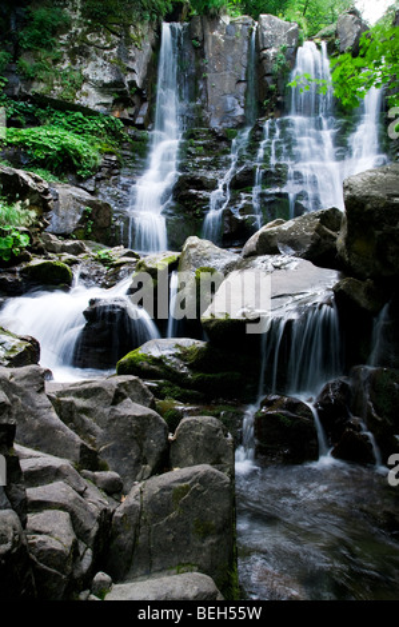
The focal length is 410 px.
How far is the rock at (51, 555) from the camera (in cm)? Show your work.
Endpoints: (47, 510), (63, 599)
Actual size ≈ 37.3 cm
Size in the image = sqrt((63 - 47)^2 + (599 - 510)^2) = 90 px
Distance = focal length * actual size / size in the image = 410 * 37.3 / 90 = 169.9 cm
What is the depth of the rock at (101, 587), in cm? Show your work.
Endpoints: (107, 574), (94, 596)
Actual size ≈ 11.5 cm
Size in the image = sqrt((107 - 94)^2 + (596 - 574)^2) = 26 px
Distance = focal length * actual size / size in the image = 410 * 11.5 / 26 = 181.3 cm
